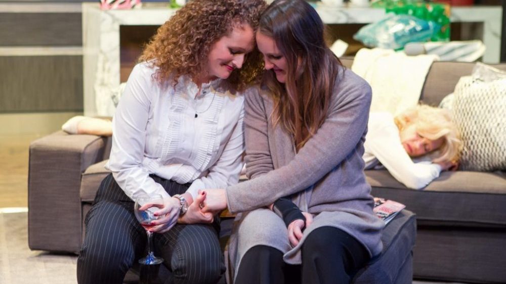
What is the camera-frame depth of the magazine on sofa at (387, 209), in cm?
261.5
